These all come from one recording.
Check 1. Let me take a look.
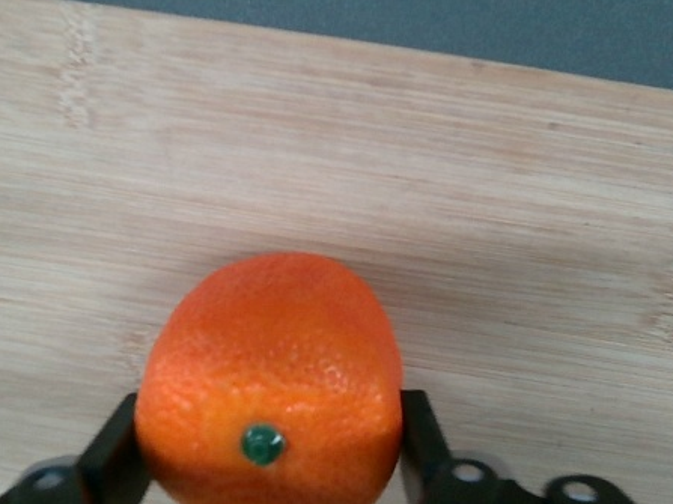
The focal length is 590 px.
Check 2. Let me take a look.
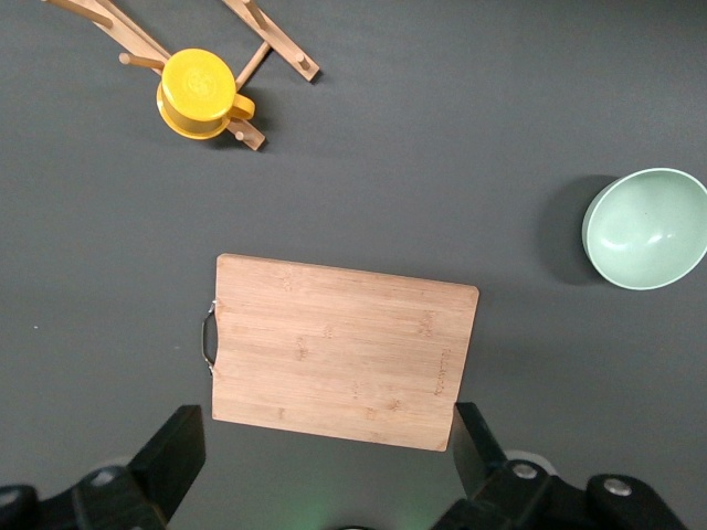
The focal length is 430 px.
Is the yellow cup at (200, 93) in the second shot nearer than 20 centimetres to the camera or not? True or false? false
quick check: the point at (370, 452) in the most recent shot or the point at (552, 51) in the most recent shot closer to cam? the point at (552, 51) in the most recent shot
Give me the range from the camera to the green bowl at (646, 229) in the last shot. 50.8 centimetres
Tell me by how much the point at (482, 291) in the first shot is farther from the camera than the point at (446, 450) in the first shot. 4.7 centimetres
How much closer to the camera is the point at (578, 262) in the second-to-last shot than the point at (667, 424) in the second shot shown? 40.7 centimetres
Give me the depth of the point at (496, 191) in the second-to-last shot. 16.7 centimetres
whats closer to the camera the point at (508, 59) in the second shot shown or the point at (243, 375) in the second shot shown the point at (508, 59) in the second shot shown
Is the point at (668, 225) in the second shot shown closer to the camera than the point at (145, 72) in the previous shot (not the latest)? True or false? false
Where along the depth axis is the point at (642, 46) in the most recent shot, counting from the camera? 46.8 centimetres
